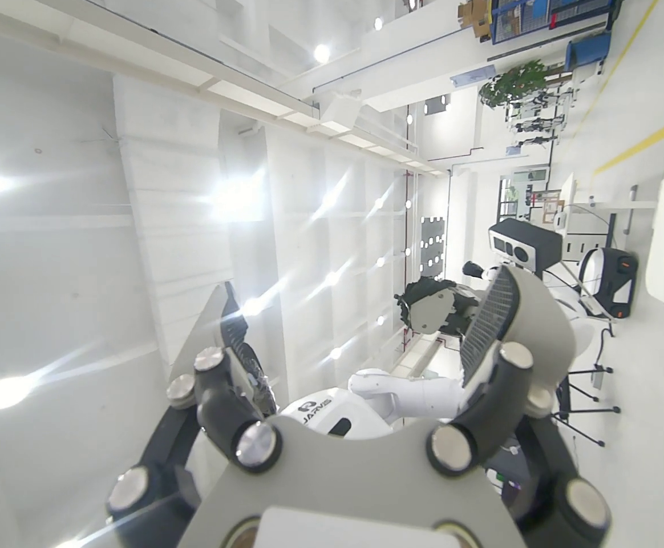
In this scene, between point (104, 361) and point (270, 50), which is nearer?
point (104, 361)

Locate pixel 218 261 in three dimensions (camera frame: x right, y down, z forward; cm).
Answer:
(-208.7, -25.3, 496.2)

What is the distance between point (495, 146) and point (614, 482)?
22.930 feet

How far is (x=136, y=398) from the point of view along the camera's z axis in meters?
4.279

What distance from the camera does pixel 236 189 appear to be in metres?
5.171

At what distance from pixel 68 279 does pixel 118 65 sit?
2831mm

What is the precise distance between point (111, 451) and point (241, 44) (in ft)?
22.261

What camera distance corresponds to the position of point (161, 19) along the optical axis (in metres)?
3.450

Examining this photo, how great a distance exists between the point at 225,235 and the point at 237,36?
11.460 feet

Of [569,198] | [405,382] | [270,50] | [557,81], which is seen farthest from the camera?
[270,50]

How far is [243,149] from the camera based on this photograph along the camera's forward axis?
17.245 feet

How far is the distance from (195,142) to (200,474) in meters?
5.256

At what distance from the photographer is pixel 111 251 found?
402.9cm

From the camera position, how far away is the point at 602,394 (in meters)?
2.449

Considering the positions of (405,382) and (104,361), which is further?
(104,361)

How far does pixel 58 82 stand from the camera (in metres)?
3.498

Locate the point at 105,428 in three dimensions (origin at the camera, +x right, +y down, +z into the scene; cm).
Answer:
(-318.2, 218.8, 403.5)

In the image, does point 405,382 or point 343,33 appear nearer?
point 405,382

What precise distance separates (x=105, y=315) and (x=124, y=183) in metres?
1.956

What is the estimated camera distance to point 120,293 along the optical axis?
4.131m

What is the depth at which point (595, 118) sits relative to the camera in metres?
3.322

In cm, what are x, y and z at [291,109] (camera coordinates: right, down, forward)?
(-74.6, -313.1, 479.3)

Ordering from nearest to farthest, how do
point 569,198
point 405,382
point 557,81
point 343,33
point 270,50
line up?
point 405,382
point 569,198
point 557,81
point 270,50
point 343,33
